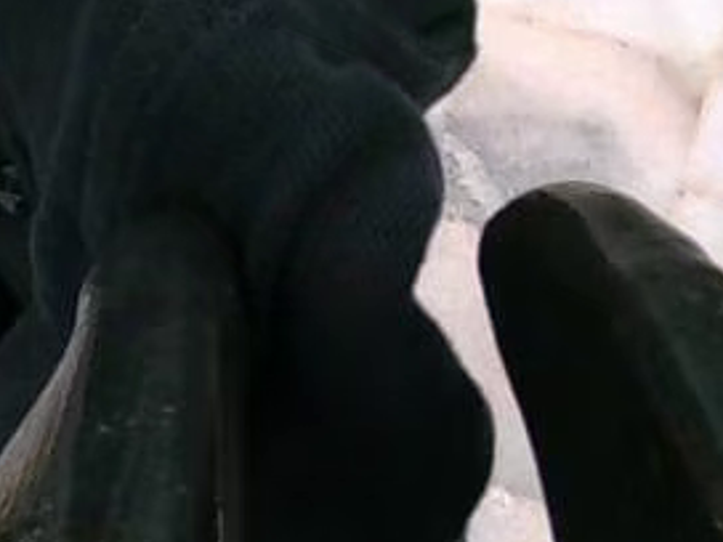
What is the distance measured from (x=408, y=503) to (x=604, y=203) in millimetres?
31

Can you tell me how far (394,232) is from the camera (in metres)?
0.089

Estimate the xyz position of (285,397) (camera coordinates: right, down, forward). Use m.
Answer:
(-0.006, 0.011, 0.089)

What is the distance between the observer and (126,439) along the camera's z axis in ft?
0.205

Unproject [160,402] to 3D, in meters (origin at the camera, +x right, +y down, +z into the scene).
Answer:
(-0.012, 0.008, 0.065)

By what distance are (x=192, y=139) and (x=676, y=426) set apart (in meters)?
0.050

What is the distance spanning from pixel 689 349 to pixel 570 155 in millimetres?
888

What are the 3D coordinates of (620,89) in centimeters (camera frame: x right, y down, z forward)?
(22.5, -15.9, 96.4)

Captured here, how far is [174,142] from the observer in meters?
0.096

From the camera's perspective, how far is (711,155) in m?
0.949

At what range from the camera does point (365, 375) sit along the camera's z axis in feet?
0.287

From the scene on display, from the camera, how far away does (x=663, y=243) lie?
83 mm

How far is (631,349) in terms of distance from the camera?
2.82 inches

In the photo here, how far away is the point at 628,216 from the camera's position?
3.46 inches

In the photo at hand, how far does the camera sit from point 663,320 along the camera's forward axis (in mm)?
72
